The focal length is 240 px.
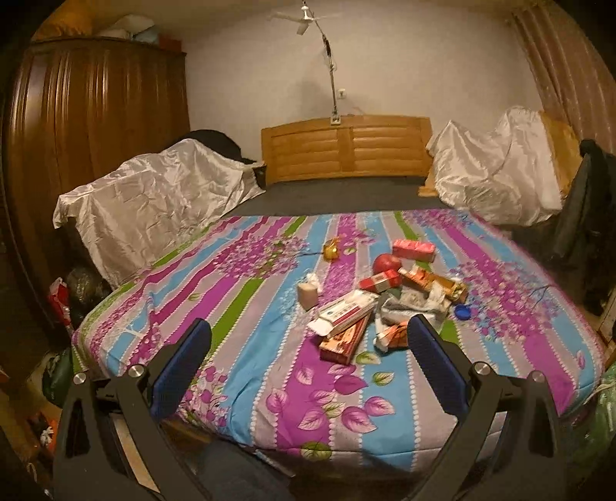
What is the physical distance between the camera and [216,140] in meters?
1.912

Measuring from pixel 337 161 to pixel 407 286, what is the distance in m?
1.612

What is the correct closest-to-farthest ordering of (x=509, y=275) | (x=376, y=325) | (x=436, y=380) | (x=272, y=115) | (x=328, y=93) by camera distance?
(x=436, y=380) < (x=376, y=325) < (x=509, y=275) < (x=328, y=93) < (x=272, y=115)

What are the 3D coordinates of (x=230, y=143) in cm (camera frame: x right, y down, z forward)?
(-76.4, -106.2, 199.0)

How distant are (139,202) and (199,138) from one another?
1138 mm

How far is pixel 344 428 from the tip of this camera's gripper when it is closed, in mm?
234

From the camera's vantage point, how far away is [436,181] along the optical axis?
4.260ft

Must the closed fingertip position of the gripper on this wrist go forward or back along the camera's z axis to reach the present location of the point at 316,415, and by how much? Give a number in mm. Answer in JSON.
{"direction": "forward", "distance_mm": 142}

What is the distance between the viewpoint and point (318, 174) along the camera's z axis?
197.6cm

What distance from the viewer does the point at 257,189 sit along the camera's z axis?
70.25 inches

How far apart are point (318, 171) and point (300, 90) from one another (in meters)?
0.793

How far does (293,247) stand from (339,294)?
0.327 metres

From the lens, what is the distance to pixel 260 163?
193.9cm

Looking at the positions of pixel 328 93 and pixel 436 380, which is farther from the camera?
pixel 328 93

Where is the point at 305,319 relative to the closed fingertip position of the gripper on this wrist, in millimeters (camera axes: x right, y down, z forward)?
(-11, 100, 348)

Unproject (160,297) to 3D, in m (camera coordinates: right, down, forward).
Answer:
(-0.446, 0.126, 0.592)

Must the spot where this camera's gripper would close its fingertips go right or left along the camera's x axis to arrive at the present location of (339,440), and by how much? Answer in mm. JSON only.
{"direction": "right", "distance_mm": 38}

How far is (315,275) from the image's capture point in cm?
60.1

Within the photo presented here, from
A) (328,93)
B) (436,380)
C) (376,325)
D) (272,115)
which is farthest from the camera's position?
(272,115)

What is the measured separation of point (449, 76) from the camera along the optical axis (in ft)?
4.447

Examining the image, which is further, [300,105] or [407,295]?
[300,105]

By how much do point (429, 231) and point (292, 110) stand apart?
1.681 metres

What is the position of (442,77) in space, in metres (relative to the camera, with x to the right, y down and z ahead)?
(1.154, -1.555, 1.384)

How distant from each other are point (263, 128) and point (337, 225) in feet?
4.998

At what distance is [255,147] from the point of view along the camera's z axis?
203.5cm

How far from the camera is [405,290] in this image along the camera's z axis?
531 mm

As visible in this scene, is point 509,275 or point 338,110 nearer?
point 509,275
